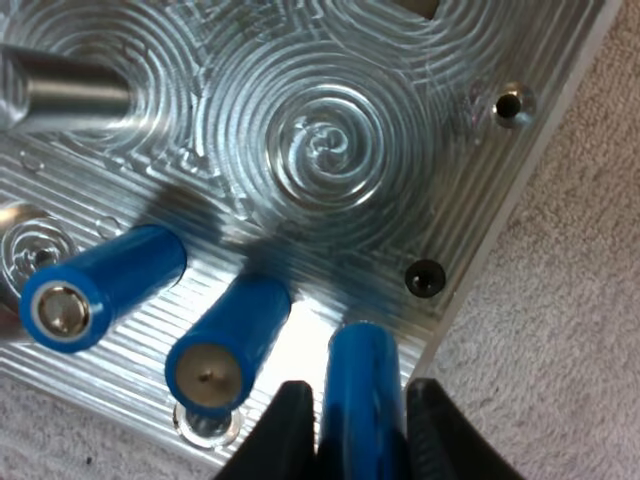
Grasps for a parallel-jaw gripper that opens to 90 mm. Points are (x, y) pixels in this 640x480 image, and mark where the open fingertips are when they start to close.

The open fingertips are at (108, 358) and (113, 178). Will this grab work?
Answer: Yes

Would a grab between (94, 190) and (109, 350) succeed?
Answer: Yes

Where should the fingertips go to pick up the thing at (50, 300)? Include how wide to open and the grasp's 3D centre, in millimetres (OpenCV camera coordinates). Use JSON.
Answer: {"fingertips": [[63, 254], [191, 267]], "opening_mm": 31, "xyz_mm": [-48, 3, 147]}

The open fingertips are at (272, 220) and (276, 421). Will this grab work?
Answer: Yes

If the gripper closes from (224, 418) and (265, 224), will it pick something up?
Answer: Yes

